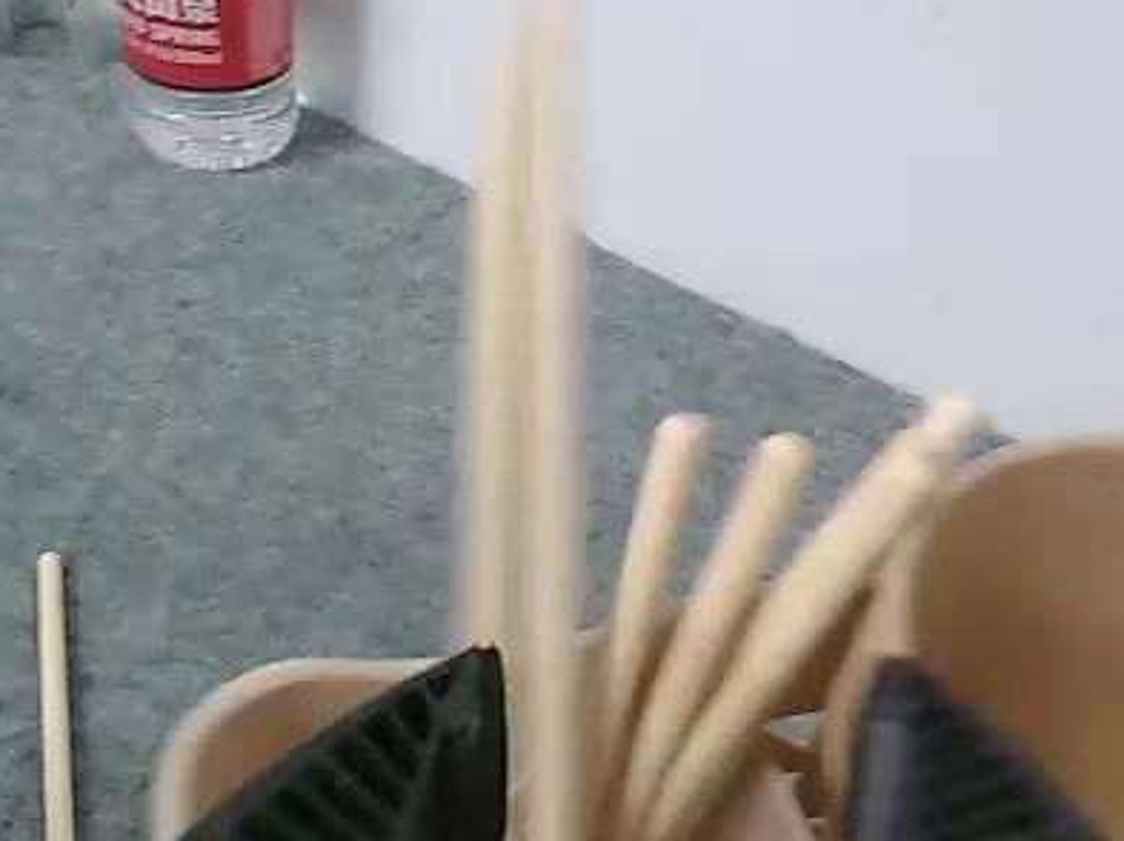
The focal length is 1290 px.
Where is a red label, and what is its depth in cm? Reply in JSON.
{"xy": [207, 21], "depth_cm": 47.6}
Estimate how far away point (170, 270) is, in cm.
46.2
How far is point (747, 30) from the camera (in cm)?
42.1
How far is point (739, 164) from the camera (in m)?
0.451
